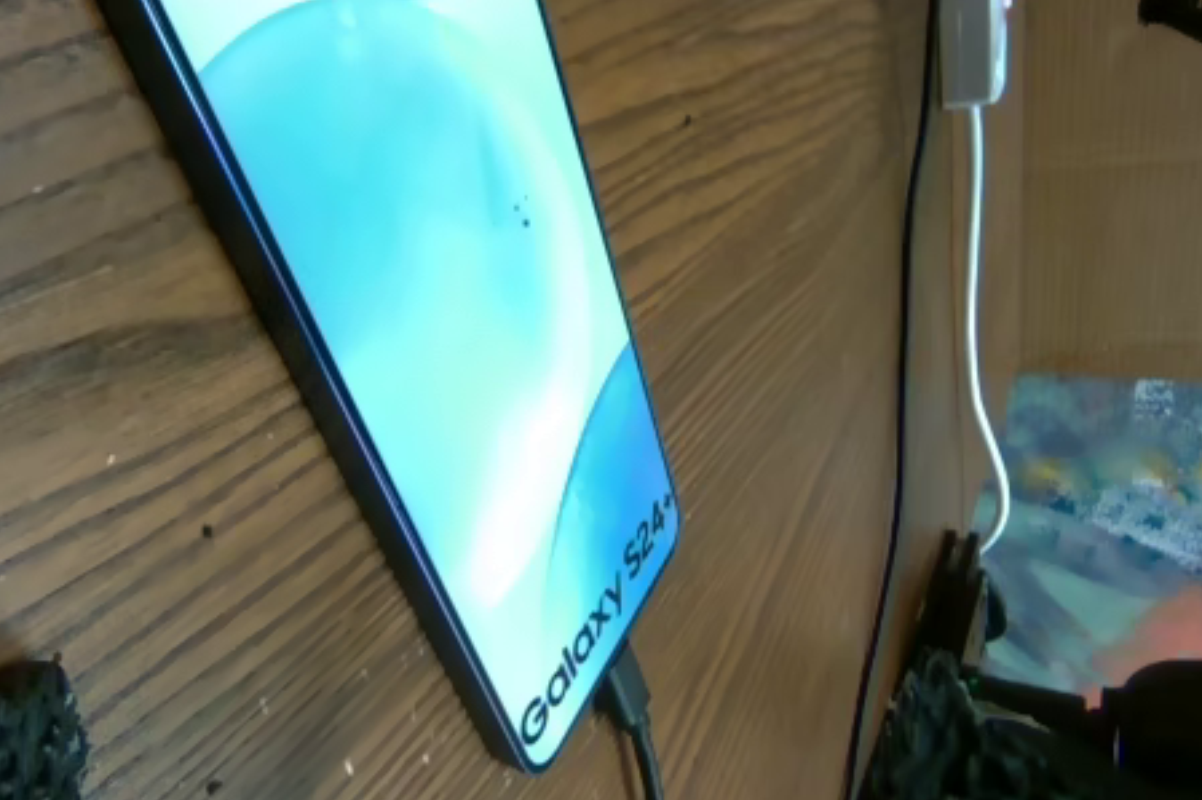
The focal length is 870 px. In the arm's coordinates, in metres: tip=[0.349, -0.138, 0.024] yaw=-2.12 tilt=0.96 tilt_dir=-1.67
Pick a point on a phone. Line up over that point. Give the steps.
Phone: pixel (341, 54)
Spot straight below the gripper: (256, 633)
Gap right in the image ≈ 0.009 m
Gap up in the image ≈ 0.078 m
Image right, in the arm's axes = (cos(yaw), sin(yaw)) = (cos(-2.12), sin(-2.12)) = (-0.522, -0.853)
Image up, in the arm's axes = (-sin(yaw), cos(yaw)) = (0.853, -0.522)
Move = gap right × image right + gap up × image up = 0.009 × (-0.522, -0.853) + 0.078 × (0.853, -0.522) = (0.062, -0.048) m
Target = tip + move = (0.349, -0.138) + (0.062, -0.048) = (0.411, -0.186) m
Distance to move = √(0.062² + (-0.048)²) = 0.078 m
Already lined up (within 0.02 m)? 0.078 ≥ 0.02, so no
